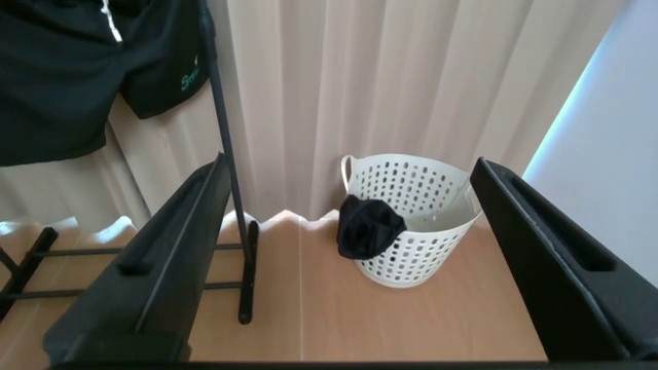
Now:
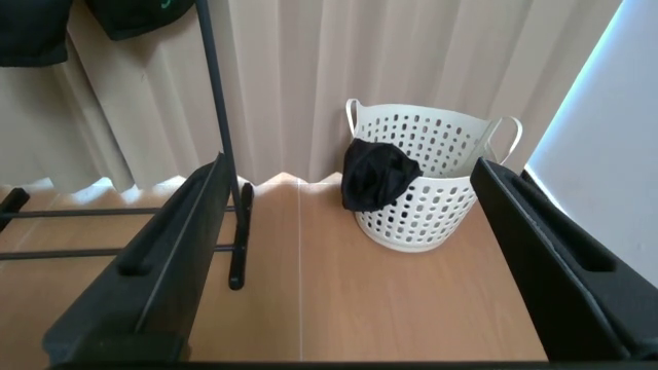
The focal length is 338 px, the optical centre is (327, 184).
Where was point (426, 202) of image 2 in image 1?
[411, 250]
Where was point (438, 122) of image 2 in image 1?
[425, 169]
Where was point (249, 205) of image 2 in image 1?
[255, 242]
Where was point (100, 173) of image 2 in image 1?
[120, 212]
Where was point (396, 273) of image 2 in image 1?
[386, 308]
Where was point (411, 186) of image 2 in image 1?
[398, 238]
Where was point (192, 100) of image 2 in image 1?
[205, 154]
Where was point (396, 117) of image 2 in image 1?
[387, 164]
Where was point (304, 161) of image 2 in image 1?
[305, 201]
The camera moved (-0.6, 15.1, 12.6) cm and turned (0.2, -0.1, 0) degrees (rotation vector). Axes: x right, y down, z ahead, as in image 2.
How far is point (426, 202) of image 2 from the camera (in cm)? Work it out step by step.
Match in image 1: (411, 250)
Lens distortion: small
Without the rotation = (411, 250) rotated by (-0.2, 0.1, 0) degrees = (412, 251)
Shift in y = 251 - 202 = 49 px
Pixels from centre = 251 - 184 = 67 px
Depth = (focal length * move down - pixels from centre * move ahead) / shift = (338 * 15.1 - 67 * 12.6) / 49 = (5103.8 - 844.2) / 49 = 4259.6 / 49 = 86.9 cm
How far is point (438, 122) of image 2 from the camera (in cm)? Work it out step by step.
Match in image 1: (425, 169)
Lens distortion: small
Without the rotation = (425, 169) rotated by (-0.2, 0.1, 0) degrees = (426, 170)
Shift in y = 170 - 122 = 48 px
Pixels from centre = 170 - 184 = -14 px
Depth = (focal length * move down - pixels from centre * move ahead) / shift = (338 * 15.1 - (-14) * 12.6) / 48 = (5103.8 - (-176.4)) / 48 = 5280.2 / 48 = 110.0 cm
